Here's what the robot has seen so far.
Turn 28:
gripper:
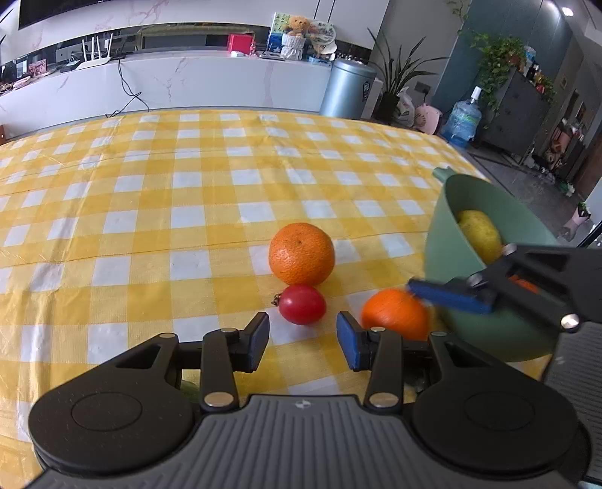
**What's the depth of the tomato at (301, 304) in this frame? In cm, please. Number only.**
17.5

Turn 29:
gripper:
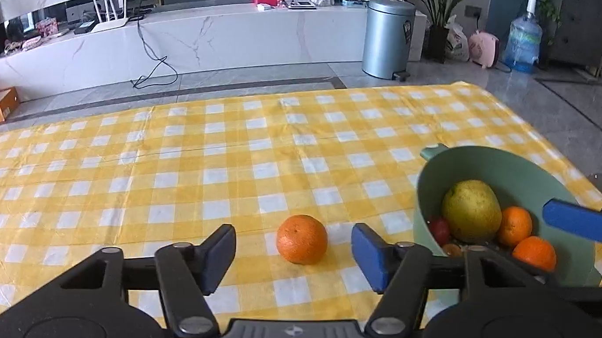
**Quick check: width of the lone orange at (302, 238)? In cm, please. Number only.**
4.8

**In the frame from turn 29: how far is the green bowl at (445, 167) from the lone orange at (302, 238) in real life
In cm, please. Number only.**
16.4

